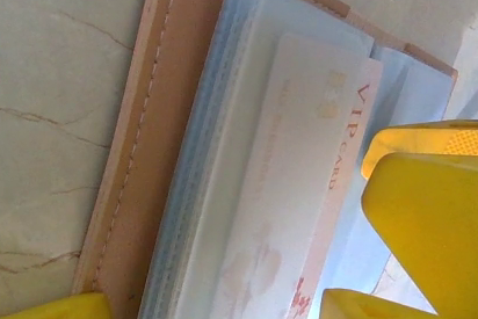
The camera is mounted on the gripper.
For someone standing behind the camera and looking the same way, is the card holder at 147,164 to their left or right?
left
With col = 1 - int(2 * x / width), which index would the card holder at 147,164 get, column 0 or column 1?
column 1
